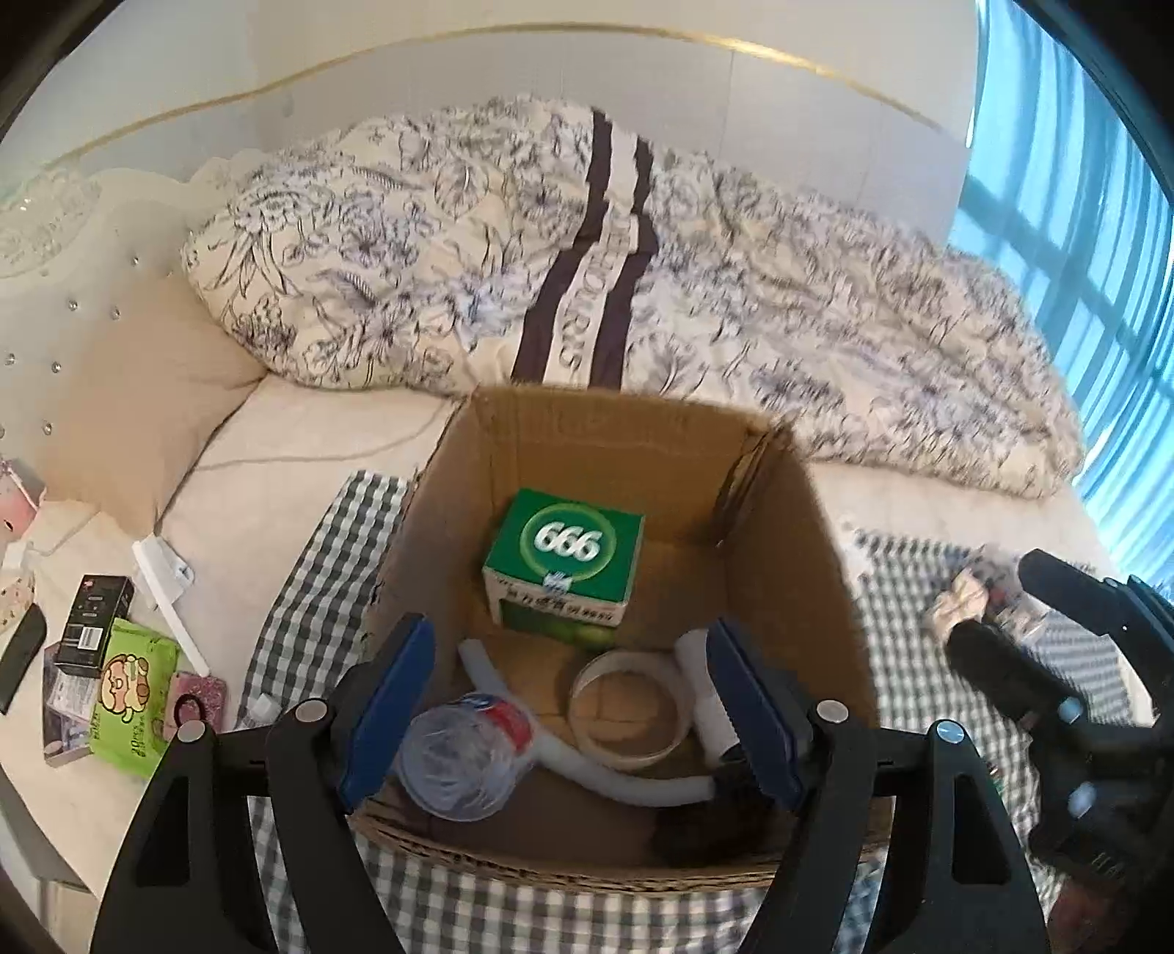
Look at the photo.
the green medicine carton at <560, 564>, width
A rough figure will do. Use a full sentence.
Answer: Measured across, the green medicine carton at <560, 564> comes to 9 cm.
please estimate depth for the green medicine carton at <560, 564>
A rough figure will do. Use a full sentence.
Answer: The z-distance from the camera to the green medicine carton at <560, 564> is 28 cm.
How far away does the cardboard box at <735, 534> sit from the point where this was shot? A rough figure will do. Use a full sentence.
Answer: The cardboard box at <735, 534> appears at a camera distance of 36 cm.
